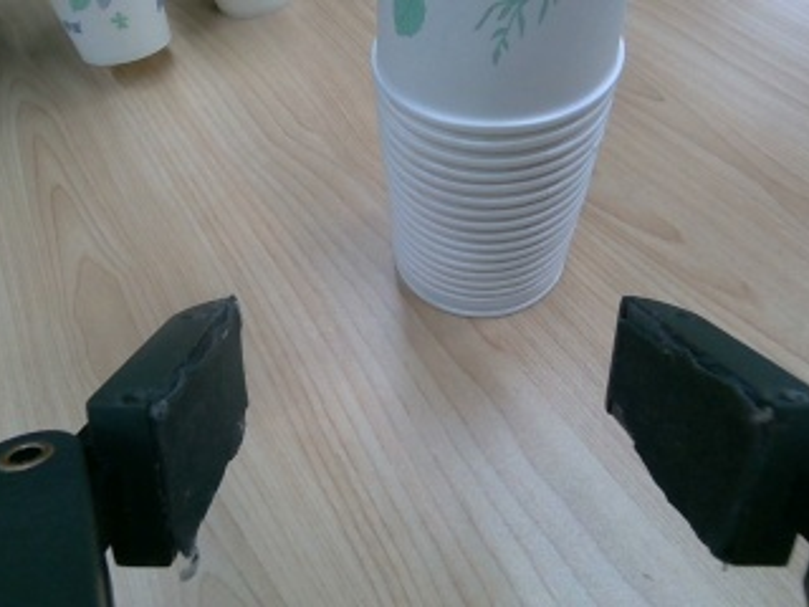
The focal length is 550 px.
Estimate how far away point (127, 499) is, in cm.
6.7
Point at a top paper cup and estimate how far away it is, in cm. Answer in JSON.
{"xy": [486, 59], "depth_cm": 13.0}
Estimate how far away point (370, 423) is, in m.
0.20
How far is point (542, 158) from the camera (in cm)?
15.2
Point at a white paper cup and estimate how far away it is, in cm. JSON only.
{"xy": [117, 29], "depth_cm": 29.9}
